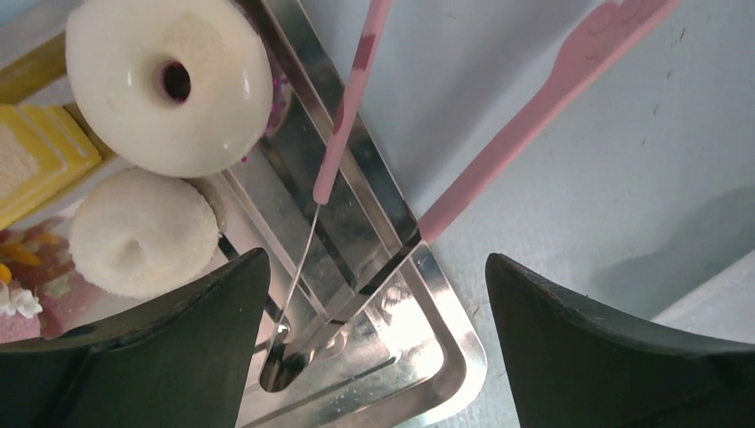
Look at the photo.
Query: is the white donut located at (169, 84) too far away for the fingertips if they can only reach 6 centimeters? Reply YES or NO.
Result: YES.
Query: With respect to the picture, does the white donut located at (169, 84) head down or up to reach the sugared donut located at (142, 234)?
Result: Down.
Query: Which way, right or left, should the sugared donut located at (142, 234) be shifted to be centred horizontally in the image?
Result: Right.
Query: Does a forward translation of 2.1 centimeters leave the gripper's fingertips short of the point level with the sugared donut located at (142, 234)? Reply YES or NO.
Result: NO.
